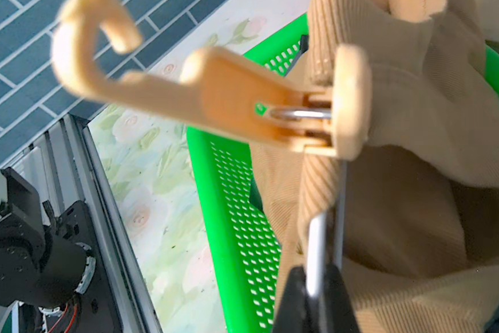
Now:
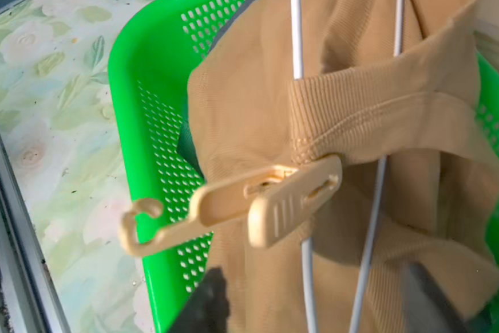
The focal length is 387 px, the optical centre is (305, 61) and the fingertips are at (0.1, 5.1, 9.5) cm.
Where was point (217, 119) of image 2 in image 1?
[274, 166]
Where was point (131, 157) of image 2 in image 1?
[208, 209]
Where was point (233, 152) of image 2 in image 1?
[287, 196]
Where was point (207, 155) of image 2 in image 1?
[269, 199]
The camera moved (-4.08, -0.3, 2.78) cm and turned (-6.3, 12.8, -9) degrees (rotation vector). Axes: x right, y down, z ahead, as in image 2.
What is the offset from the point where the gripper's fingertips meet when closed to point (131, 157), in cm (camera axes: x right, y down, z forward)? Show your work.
Match in image 1: (208, 209)
Lens distortion: small
With the camera's turn undone = (208, 209) rotated by (6.3, -12.8, 9) degrees = (94, 148)
Shift in x = 94 - 131 = -37 px
Pixels from centre = 94 - 305 = -211 px
Depth = (focal length × move right - pixels from centre × move ahead) / shift = (387 × (-4.08) - (-211) × 2.78) / (-37) = (-1578.96 - (-586.58)) / (-37) = -992.38 / (-37) = 26.8 cm
Right of the camera ≈ -12.0 cm
Down from the camera ≈ 6.2 cm
From the fingertips = (right, down, depth) - fingertips = (-12.0, 6.2, 26.8) - (0.1, 5.1, 9.5) = (-12.1, 1.1, 17.3) cm
Would closing now pinch that exact spot? no
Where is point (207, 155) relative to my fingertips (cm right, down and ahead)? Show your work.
Match in image 1: (269, 199)
Lens distortion: small
With the camera's turn undone = (269, 199) rotated by (6.3, -12.8, 9) degrees = (163, 144)
Shift in x = 163 - 207 = -44 px
Pixels from centre = 163 - 305 = -142 px
Depth = (focal length × move right - pixels from centre × move ahead) / shift = (387 × (-4.08) - (-142) × 2.78) / (-44) = (-1578.96 - (-394.76)) / (-44) = -1184.2 / (-44) = 26.9 cm
Right of the camera ≈ -6.8 cm
Down from the camera ≈ 6.1 cm
From the fingertips = (right, down, depth) - fingertips = (-6.8, 6.1, 26.9) - (0.1, 5.1, 9.5) = (-6.9, 1.0, 17.4) cm
Would closing now pinch that exact spot? no
